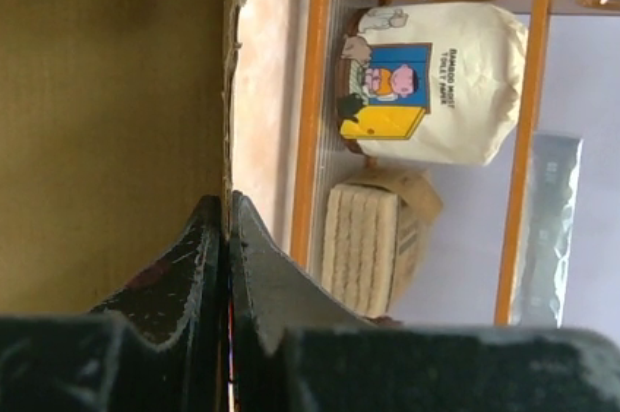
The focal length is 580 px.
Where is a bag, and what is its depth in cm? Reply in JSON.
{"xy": [427, 73], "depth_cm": 40.1}
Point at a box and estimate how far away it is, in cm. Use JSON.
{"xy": [5, 3], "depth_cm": 16.2}
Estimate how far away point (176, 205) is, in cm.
17.0
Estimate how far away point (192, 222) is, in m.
0.121
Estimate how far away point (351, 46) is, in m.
0.434
